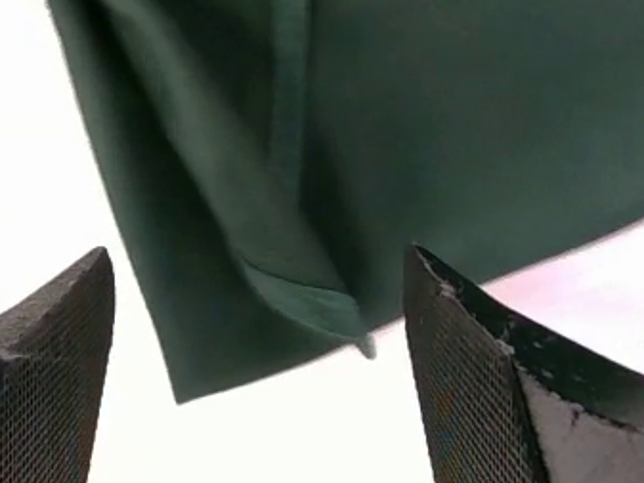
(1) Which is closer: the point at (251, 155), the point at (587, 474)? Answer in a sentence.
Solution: Of the point at (251, 155) and the point at (587, 474), the camera is closer to the point at (587, 474).
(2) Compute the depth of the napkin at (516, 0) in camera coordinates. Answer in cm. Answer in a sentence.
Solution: The napkin at (516, 0) appears at a camera distance of 17.7 cm.
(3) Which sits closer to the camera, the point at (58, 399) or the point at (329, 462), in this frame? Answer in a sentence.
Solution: Out of the point at (58, 399) and the point at (329, 462), closest to the camera is the point at (58, 399).
